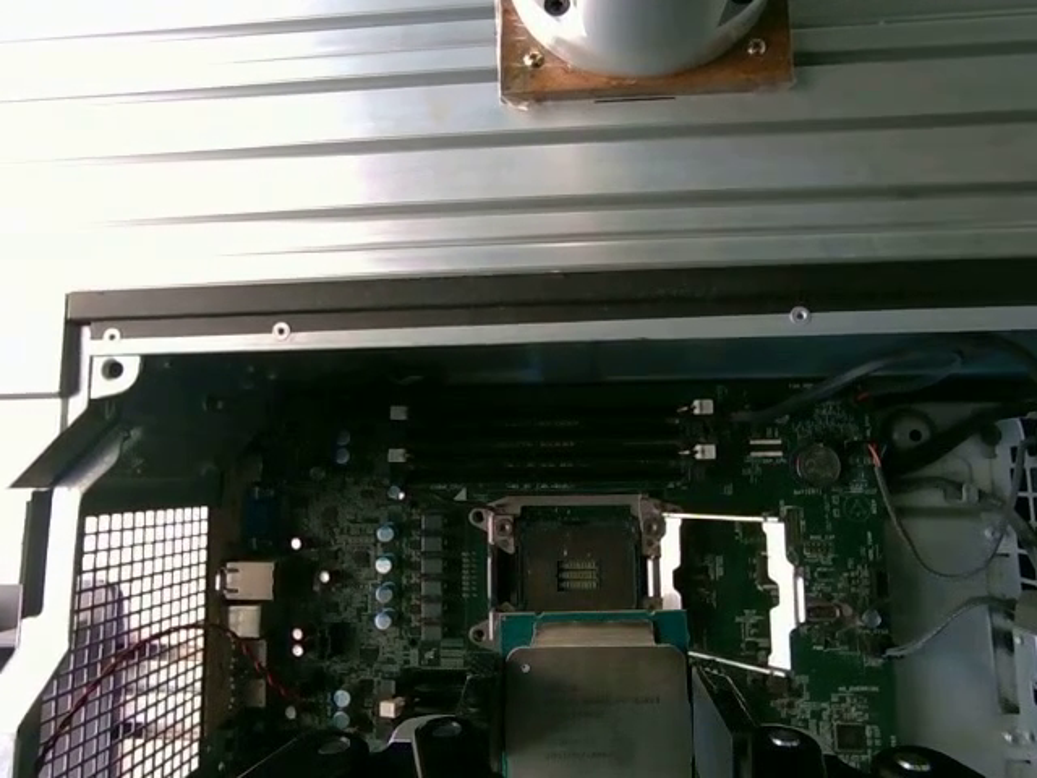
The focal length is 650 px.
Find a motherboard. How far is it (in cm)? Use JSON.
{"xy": [383, 495], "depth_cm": 31.8}
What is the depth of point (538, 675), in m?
0.153
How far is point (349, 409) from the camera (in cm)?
32.4
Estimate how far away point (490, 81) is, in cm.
35.9
